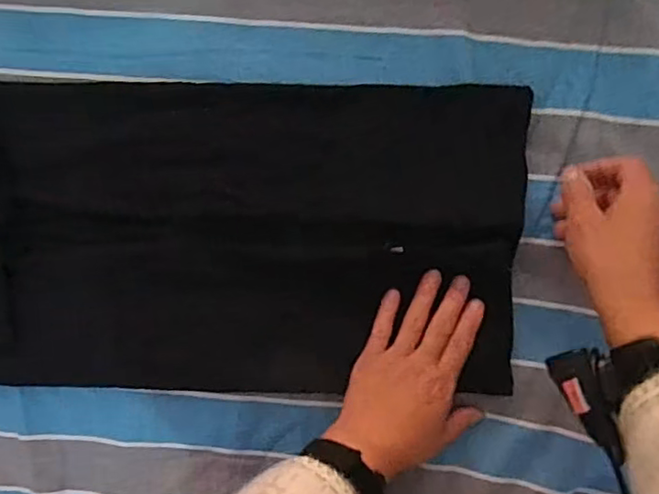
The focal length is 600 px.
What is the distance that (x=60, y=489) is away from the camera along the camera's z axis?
1.721 ft

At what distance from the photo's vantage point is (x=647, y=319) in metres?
0.414

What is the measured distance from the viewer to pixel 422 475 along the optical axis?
1.736 feet

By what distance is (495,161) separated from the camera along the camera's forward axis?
0.523 meters

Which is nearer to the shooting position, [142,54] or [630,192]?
[630,192]

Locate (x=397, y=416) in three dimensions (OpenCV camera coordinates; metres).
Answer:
(0.052, 0.137, 0.478)

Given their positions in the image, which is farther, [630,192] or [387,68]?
[387,68]

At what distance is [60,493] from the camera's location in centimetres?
52.6

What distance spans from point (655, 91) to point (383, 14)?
0.232 m

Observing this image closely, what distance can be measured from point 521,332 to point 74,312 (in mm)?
389

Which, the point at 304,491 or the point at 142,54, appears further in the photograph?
the point at 142,54

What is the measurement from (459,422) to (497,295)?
0.376 feet

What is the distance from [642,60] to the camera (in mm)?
530

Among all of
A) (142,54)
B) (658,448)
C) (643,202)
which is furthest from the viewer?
(142,54)

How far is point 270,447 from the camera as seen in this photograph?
0.527 m

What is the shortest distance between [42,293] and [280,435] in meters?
0.244

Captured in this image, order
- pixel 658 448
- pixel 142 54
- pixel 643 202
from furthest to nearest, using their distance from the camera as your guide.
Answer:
pixel 142 54, pixel 643 202, pixel 658 448

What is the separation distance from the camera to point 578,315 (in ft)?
1.712

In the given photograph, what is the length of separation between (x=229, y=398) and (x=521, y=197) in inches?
11.93

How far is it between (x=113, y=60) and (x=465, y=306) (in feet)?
1.190

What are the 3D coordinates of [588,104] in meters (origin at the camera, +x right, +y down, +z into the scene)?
(0.211, -0.114, 0.533)

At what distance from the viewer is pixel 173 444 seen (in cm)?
52.8

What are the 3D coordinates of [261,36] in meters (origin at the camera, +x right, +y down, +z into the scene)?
(-0.059, -0.174, 0.519)
